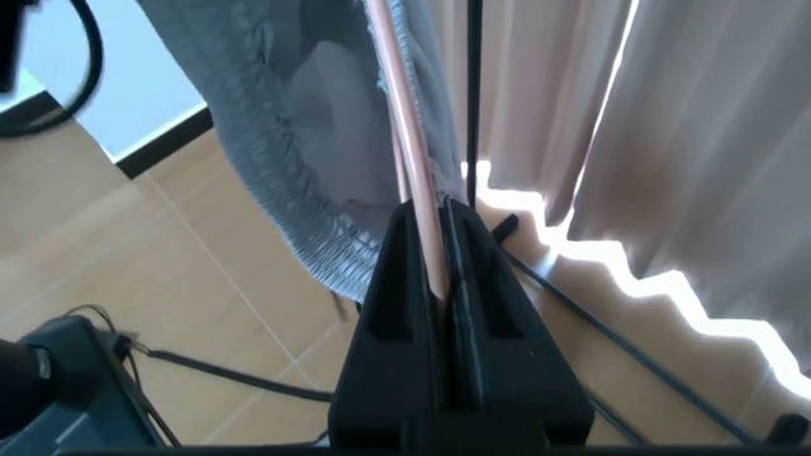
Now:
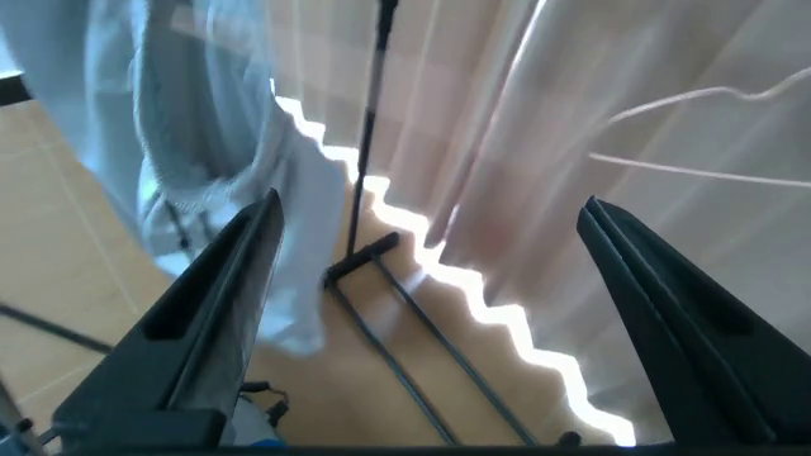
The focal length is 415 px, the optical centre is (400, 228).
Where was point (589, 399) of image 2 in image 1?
[805, 371]
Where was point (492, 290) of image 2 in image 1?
[642, 259]
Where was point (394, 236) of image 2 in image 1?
[513, 219]
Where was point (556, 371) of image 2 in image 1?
[749, 341]
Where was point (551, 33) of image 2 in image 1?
out of view
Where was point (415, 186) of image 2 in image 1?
[522, 162]
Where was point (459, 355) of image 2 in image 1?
[618, 338]
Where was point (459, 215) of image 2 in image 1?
[587, 183]
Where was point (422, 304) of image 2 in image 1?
[562, 288]
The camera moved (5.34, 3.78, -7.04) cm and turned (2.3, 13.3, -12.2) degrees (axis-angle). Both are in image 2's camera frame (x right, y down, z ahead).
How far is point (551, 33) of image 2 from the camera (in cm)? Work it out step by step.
Match in image 1: out of view, so can't triangulate
Estimated depth: about 63.9 cm
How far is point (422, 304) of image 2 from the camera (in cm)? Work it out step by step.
Match in image 1: (562, 288)
Lens distortion: small
Corrected for the turn = (562, 288) rotated by (-2.3, -13.3, 12.2) degrees = (443, 323)
Parallax in x = 443 - 422 = 21 px
Pixels from centre = 443 - 400 = 43 px
Depth = (focal length * move right - pixels from centre * move ahead) / parallax = (415 * 5.34 - 43 * (-7.04)) / 21 = (2216.1 - (-302.72)) / 21 = 2518.82 / 21 = 119.9 cm
